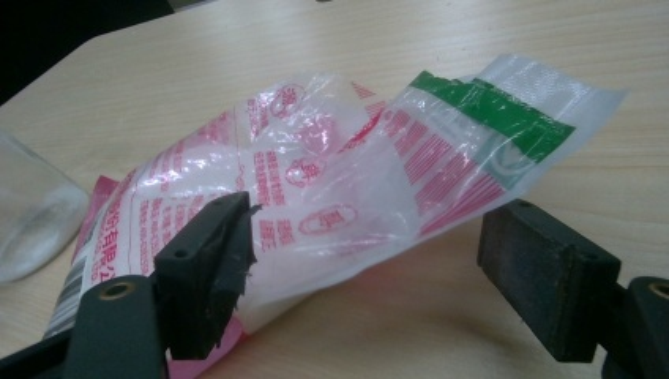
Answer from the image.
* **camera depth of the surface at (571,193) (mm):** 136
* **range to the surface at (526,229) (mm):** 76
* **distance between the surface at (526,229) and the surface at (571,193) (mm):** 80
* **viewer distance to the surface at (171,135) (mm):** 282
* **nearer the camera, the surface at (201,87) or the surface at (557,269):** surface at (557,269)
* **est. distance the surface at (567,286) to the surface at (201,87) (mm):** 328
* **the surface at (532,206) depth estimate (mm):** 84
